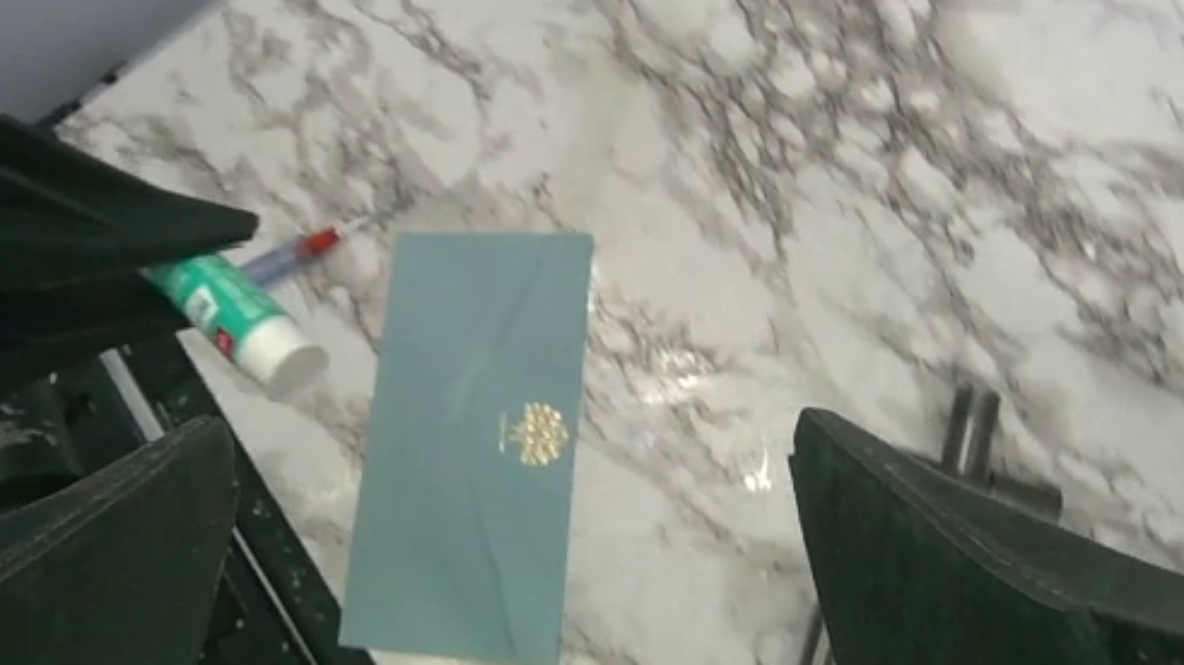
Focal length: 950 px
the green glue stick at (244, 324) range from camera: 240 mm
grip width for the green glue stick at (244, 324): 18 mm
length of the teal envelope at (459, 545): 219 mm
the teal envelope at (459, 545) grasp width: 108 mm
